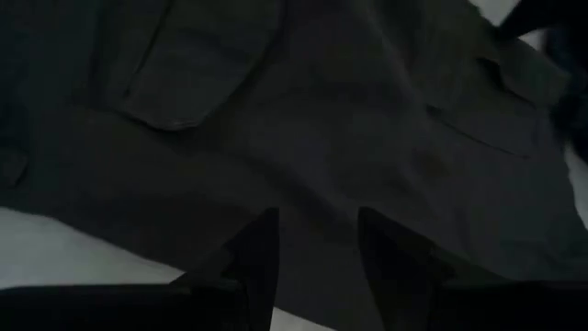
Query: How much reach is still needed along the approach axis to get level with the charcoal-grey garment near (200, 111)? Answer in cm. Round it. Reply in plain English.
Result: Measured along the approach axis, the fingertips are short of the charcoal-grey garment near (200, 111) by 8 centimeters.
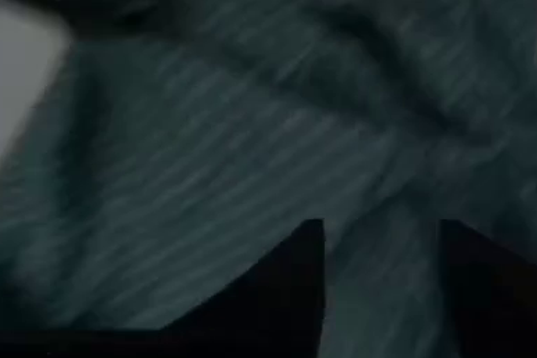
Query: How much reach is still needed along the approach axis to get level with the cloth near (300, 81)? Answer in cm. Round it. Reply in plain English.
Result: Measured along the approach axis, the fingertips are short of the cloth near (300, 81) by 7 centimeters.
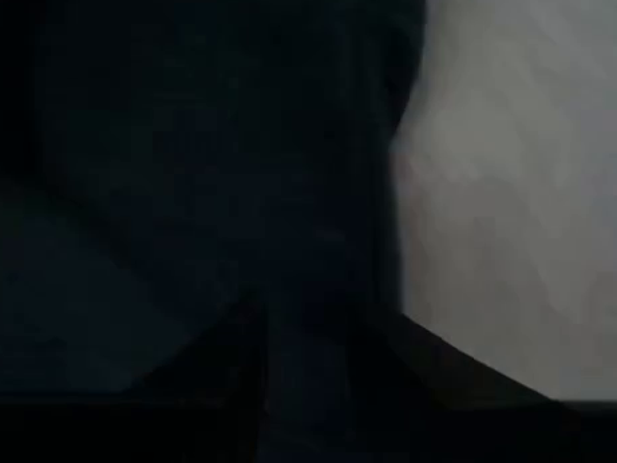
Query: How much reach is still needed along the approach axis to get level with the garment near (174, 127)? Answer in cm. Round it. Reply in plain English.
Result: Measured along the approach axis, the fingertips are short of the garment near (174, 127) by 6 centimeters.
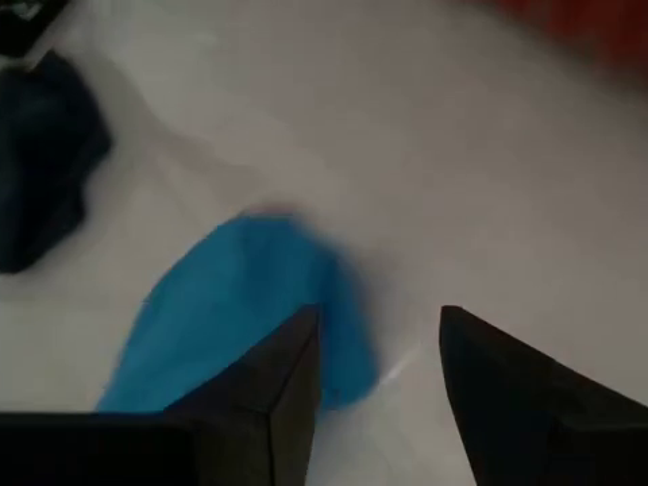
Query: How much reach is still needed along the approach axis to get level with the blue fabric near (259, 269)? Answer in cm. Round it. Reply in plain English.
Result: Measured along the approach axis, the fingertips are short of the blue fabric near (259, 269) by 14 centimeters.
